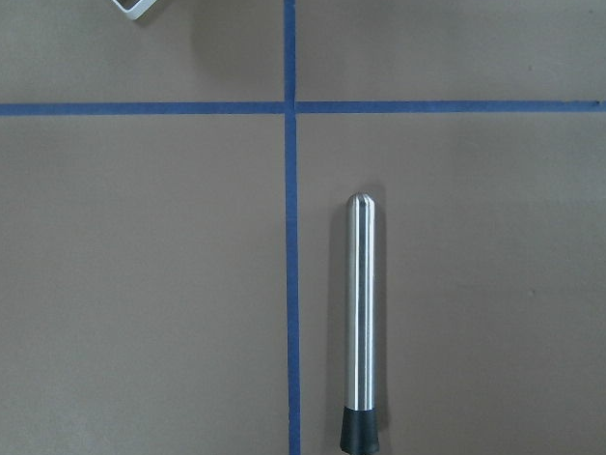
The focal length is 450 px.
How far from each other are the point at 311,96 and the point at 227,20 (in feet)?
0.302

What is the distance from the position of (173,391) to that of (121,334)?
0.064m

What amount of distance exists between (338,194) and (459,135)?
4.48 inches

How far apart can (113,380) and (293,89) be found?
0.928ft

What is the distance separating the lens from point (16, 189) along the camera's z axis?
1.201ft

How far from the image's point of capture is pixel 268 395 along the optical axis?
0.374 m

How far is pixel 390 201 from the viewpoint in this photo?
37.7 cm

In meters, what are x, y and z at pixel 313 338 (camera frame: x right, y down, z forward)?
(0.008, 0.093, 0.374)

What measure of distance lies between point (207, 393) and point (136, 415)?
0.202ft

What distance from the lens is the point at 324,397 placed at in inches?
14.76

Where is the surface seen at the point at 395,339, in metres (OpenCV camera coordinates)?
(0.078, 0.094, 0.377)

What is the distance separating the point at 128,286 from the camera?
14.55 inches

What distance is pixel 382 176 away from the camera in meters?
0.376

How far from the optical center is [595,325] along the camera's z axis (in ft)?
1.256

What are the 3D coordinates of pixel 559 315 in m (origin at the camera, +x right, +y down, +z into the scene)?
(0.219, 0.075, 0.382)

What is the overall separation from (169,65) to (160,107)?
0.035 m

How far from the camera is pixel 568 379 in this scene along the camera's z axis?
0.382 meters

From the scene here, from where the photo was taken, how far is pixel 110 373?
369mm
